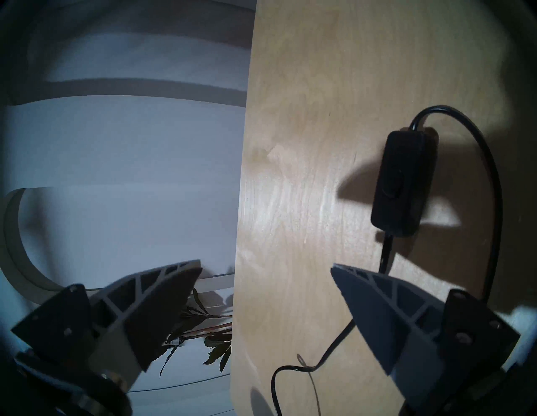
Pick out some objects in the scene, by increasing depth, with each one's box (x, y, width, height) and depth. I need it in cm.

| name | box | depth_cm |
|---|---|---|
| black inline cord switch | [371, 131, 67, 106] | 10.1 |
| green leafy plant | [155, 289, 77, 88] | 141.7 |

